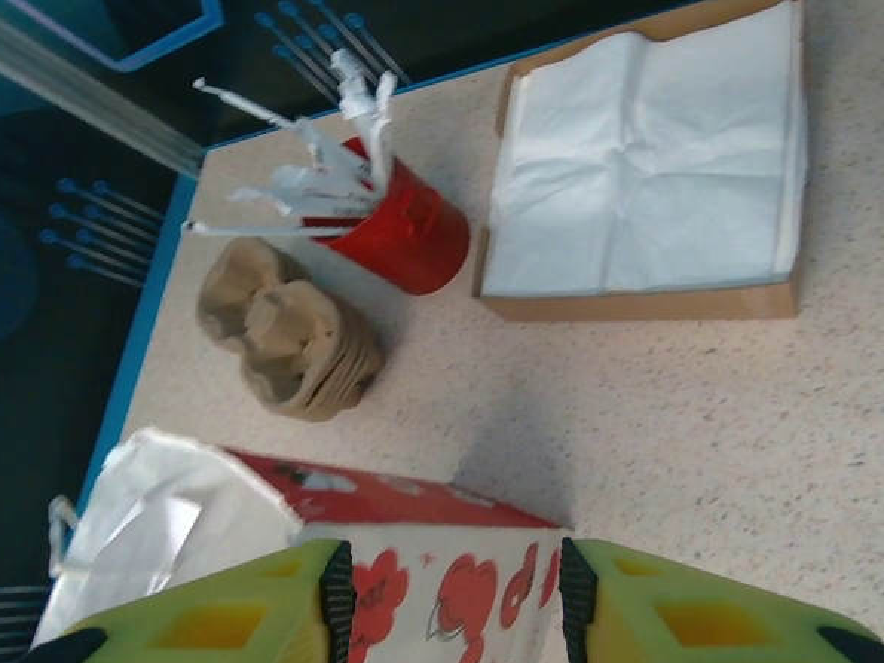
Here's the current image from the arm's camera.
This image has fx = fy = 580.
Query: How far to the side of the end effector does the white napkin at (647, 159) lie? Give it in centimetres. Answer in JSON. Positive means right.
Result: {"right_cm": 13.5}
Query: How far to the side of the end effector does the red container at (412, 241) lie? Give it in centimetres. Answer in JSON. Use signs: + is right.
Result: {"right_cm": -3.0}
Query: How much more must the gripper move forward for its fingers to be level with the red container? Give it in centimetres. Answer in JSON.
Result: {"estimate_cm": 37.9}
